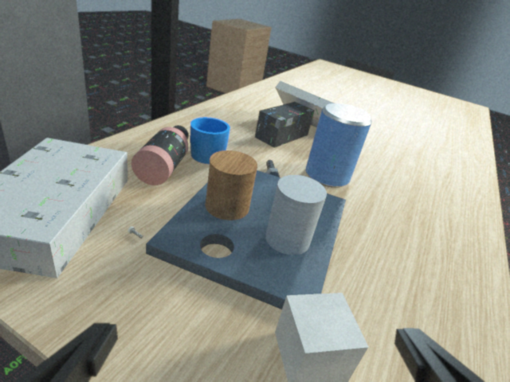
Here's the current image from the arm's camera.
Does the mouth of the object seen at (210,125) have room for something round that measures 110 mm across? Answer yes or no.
no
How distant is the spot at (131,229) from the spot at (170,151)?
125 mm
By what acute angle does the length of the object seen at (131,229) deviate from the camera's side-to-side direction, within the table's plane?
34°
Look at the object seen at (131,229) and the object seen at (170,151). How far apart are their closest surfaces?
91 mm
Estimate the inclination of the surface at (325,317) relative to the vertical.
90°
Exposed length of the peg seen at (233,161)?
63 mm
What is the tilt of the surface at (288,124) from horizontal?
90°
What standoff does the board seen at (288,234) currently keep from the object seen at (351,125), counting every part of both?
40 mm
